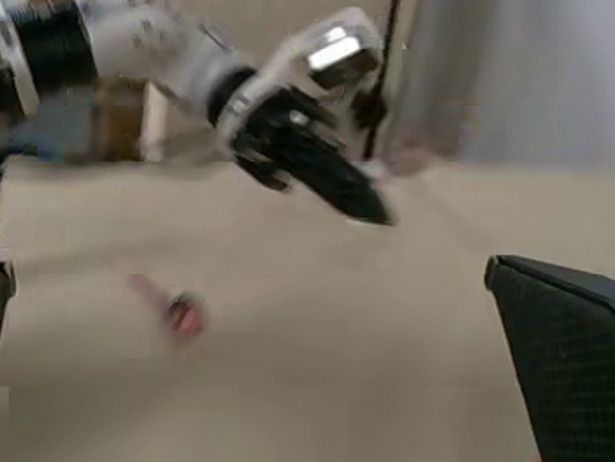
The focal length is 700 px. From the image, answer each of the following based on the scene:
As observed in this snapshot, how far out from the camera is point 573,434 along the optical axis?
0.084 metres

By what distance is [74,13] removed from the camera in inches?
16.76

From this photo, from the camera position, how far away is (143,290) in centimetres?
46.0

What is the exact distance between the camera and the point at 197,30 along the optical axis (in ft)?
1.544

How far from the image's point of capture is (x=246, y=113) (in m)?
0.444

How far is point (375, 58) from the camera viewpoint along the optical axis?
1.434 ft

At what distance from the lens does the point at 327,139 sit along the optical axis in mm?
445

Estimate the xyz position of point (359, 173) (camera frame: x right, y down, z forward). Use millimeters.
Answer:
(31, -36, 441)

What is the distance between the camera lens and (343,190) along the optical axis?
435 millimetres

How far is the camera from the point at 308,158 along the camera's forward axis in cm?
43.6
